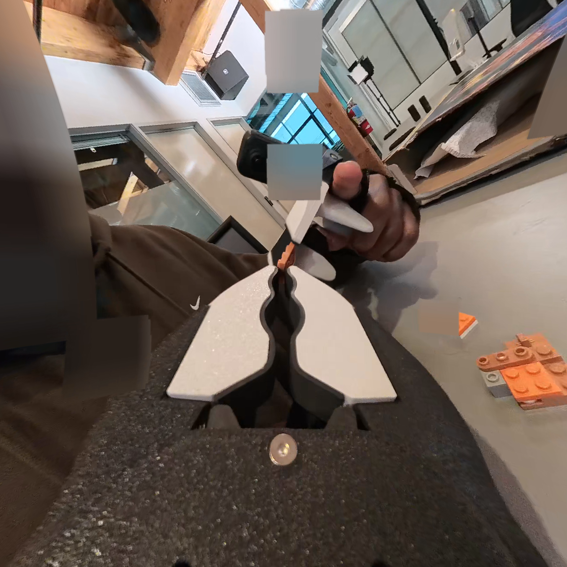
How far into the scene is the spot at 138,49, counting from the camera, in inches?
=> Roughly 99.7 in.
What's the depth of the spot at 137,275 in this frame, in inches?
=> Close to 10.1 in.
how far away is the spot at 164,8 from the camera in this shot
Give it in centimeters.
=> The camera is 241.8 cm from the spot at 164,8.
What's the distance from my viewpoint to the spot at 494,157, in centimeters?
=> Maybe 30.8 cm.
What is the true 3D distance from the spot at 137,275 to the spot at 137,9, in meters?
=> About 3.461 m apart.
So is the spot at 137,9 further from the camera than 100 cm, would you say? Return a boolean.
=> true
